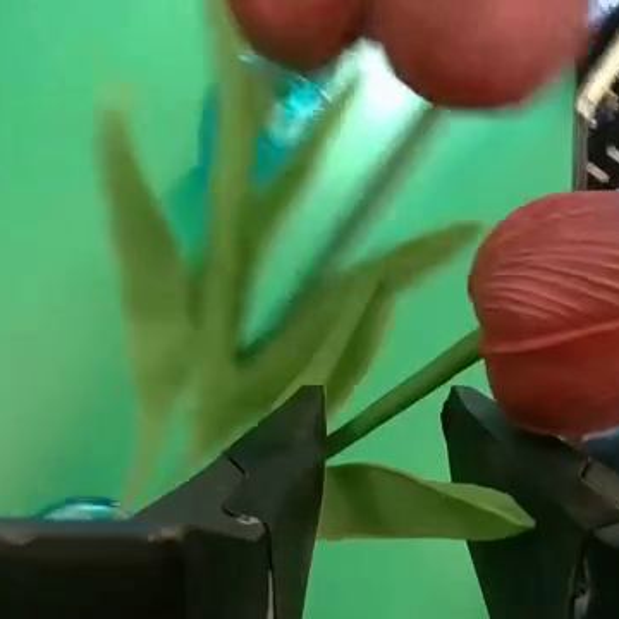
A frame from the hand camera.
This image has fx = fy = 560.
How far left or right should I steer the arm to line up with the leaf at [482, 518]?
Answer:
Maybe 1.2 cm right.
